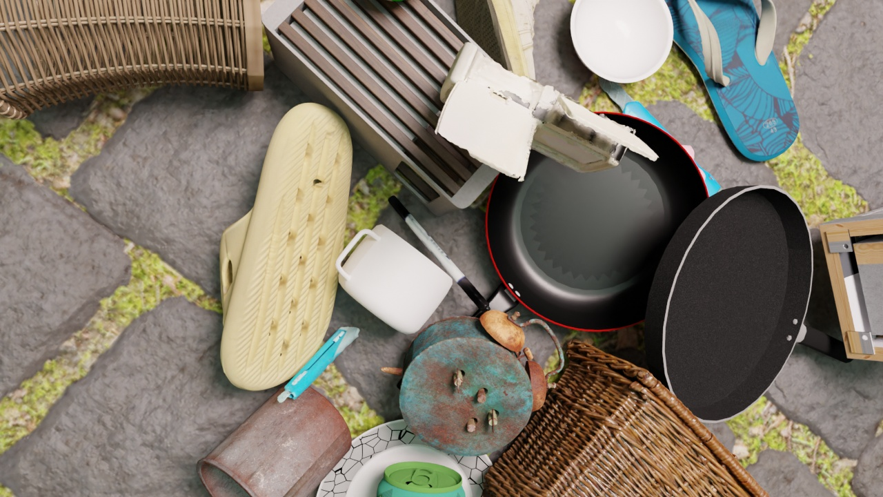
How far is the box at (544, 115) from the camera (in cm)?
45.6
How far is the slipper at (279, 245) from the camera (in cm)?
58.4
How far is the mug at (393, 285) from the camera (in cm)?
58.6
